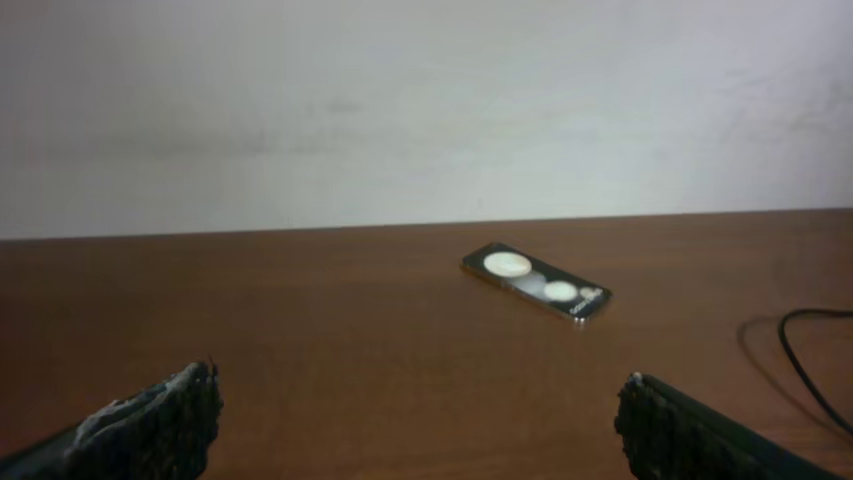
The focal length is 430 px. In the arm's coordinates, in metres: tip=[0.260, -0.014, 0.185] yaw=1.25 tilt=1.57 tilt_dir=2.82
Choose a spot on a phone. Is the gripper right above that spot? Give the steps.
Phone: at (513, 271)
Going straight down, the gripper lands: below the image
Error right in the image ≈ 0.095 m
Error up in the image ≈ 0.367 m
Image right, in the arm's axes = (cos(yaw), sin(yaw)) = (cos(1.25), sin(1.25)) = (0.315, 0.949)
Image up, in the arm's axes = (-sin(yaw), cos(yaw)) = (-0.949, 0.315)
Move = error right * image right + error up * image up = 0.095 * (0.315, 0.949) + 0.367 * (-0.949, 0.315) = (-0.318, 0.206) m
Goal = tip + move = (0.260, -0.014) + (-0.318, 0.206) = (-0.058, 0.192) m
Length of the move = sqrt((-0.318)^2 + 0.206^2) = 0.379 m
Lined up (within 0.02 m)? 0.379 >= 0.02, so no
